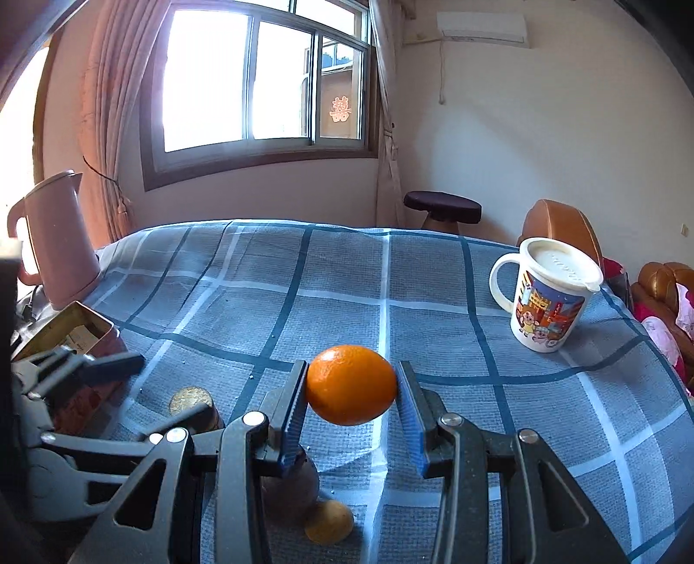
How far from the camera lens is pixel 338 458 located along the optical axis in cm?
14.6

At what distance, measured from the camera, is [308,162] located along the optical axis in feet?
4.982

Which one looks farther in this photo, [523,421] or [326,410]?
[523,421]

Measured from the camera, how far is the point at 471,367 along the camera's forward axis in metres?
0.214

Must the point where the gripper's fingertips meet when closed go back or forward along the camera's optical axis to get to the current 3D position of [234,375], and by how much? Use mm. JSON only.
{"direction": "forward", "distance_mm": 72}

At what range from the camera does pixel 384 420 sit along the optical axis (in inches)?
6.51

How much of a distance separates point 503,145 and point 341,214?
4.808 feet

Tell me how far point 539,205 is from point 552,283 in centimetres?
133.1

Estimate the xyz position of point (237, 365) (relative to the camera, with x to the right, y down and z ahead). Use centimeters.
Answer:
(-9.7, 5.8, 21.1)

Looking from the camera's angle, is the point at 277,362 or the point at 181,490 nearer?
the point at 181,490

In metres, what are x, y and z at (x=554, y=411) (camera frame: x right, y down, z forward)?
(0.174, 0.096, 0.161)

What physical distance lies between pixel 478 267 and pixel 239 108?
148.4 cm

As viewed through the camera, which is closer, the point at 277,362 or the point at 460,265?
the point at 277,362

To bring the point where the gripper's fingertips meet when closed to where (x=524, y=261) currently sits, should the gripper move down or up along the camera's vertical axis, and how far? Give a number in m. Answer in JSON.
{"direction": "up", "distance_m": 0.072}

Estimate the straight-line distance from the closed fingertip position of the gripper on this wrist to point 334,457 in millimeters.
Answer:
67

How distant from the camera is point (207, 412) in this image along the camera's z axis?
126mm

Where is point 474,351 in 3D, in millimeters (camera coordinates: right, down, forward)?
(119, 50, 231)

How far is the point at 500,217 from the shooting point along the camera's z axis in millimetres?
1915

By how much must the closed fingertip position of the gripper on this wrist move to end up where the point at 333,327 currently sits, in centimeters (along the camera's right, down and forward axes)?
(-1.7, -0.9, 12.7)

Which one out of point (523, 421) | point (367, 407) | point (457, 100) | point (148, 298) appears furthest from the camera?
point (457, 100)

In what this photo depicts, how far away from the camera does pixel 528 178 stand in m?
1.616

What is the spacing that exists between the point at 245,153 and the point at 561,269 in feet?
4.882

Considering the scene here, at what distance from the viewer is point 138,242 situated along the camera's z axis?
0.354m

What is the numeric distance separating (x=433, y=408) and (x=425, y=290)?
228 mm

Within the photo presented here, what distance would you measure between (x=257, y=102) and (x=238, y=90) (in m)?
0.147

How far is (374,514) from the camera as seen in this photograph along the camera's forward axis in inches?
4.30

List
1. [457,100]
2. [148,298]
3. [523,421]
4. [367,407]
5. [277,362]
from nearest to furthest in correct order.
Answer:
[367,407] < [523,421] < [277,362] < [148,298] < [457,100]
